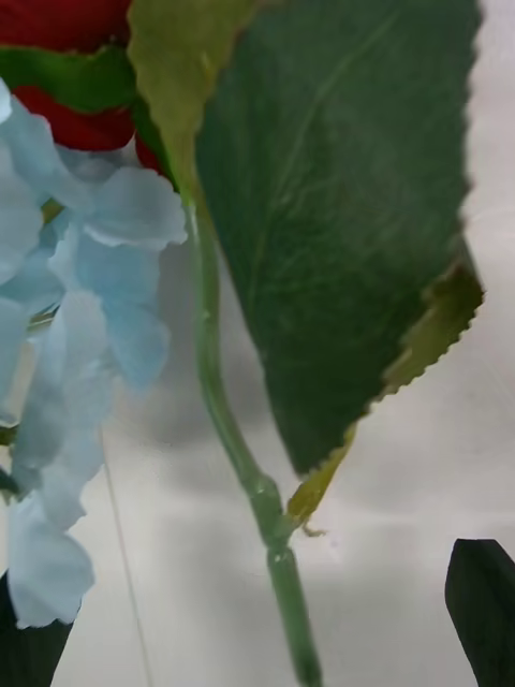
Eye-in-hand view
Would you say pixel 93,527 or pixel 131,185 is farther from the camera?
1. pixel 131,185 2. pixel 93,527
2

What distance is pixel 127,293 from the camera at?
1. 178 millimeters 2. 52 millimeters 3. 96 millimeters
3

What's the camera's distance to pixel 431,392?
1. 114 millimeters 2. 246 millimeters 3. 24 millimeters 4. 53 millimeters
1

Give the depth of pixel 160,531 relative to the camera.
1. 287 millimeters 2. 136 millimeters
2

